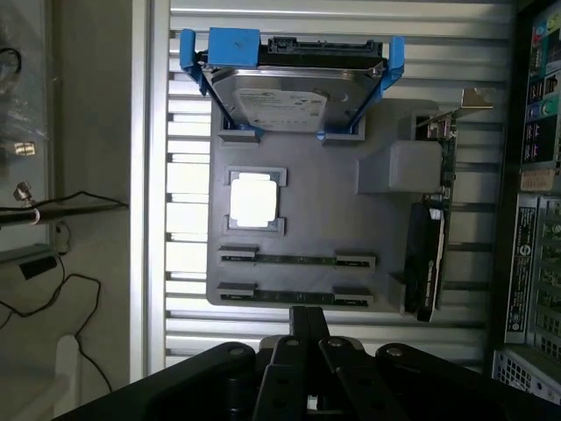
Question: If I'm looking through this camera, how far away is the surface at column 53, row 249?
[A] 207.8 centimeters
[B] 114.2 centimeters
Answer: [B]

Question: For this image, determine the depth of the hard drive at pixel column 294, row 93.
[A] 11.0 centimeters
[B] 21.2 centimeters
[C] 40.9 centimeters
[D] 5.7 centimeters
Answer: [B]

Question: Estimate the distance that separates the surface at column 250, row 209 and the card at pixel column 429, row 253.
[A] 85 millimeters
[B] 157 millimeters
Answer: [B]

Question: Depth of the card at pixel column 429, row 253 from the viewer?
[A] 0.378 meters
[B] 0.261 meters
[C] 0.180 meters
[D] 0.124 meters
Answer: [B]

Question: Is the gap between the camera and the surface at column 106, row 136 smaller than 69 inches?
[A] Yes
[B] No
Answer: [A]

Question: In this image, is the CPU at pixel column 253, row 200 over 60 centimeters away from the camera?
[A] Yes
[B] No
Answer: [B]

